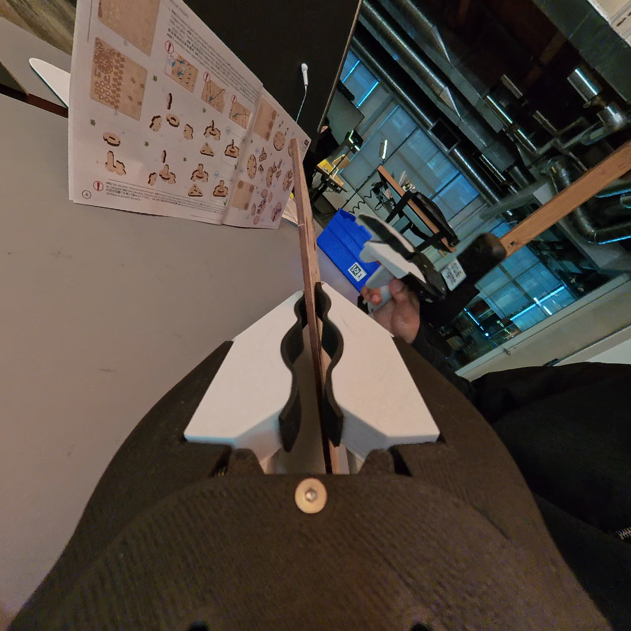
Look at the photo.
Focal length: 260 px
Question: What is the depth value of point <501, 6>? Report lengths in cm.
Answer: Roughly 291.4 cm from the viewpoint.

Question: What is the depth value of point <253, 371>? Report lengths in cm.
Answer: Roughly 8.2 cm from the viewpoint.

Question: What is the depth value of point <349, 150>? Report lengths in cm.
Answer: Roughly 391.2 cm from the viewpoint.

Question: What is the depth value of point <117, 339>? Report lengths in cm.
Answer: Roughly 16.7 cm from the viewpoint.

